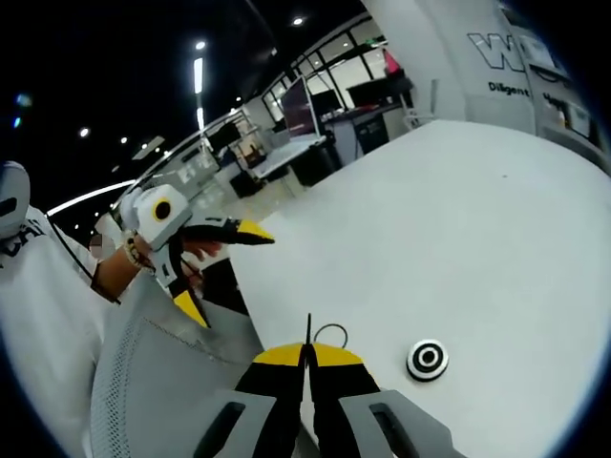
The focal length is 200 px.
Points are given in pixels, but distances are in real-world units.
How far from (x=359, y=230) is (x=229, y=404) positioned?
1.131ft

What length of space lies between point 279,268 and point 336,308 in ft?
0.50

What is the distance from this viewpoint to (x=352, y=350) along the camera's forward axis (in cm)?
20.2

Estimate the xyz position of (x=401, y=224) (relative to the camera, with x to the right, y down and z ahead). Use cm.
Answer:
(16.2, -3.1, 32.4)

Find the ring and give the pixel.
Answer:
(331, 330)

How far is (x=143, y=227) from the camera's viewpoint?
0.583ft

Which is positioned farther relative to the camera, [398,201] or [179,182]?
[179,182]

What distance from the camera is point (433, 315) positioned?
187mm

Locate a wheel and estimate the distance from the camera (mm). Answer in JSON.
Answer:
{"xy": [429, 359], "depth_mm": 140}

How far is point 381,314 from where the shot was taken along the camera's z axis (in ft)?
0.73

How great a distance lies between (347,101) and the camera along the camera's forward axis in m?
3.14

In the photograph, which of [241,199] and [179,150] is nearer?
[241,199]

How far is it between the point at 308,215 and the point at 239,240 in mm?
262

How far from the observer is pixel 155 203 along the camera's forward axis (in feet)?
0.60

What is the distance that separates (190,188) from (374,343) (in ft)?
18.32

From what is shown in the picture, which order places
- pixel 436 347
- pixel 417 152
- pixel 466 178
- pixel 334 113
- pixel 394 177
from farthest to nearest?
pixel 334 113
pixel 417 152
pixel 394 177
pixel 466 178
pixel 436 347

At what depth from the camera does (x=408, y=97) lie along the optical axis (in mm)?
1677

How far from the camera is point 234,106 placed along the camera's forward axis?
4158 mm

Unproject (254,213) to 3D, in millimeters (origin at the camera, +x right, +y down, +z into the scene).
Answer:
(-739, -406, 2699)
